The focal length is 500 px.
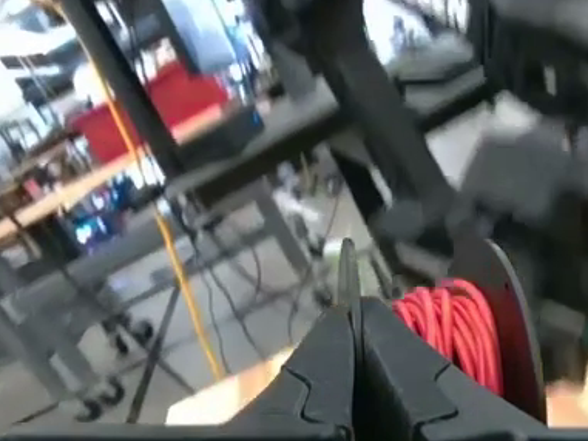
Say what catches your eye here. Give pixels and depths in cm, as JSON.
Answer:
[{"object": "small black round spool", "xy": [479, 336], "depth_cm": 10.8}]

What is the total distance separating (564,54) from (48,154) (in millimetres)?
2059

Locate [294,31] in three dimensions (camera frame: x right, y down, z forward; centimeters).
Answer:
(0.0, -15.7, 42.0)

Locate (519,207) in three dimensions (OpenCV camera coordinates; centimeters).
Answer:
(9.7, -0.6, 21.2)

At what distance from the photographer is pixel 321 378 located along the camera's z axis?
68mm

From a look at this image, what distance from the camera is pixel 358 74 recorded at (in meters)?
0.424

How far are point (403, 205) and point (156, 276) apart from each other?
6.754 feet

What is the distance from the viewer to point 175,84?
5.398 feet

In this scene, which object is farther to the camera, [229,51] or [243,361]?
[243,361]

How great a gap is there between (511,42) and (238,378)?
54.7 cm

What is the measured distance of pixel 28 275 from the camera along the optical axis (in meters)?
2.273

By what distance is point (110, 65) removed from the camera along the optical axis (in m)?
0.794

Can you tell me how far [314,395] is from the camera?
6.3cm

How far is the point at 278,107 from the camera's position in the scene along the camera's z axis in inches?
38.57

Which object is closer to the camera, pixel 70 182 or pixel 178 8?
pixel 178 8

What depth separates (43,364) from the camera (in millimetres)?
2242

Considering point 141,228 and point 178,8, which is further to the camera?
point 141,228

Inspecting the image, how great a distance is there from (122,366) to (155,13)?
7.638ft
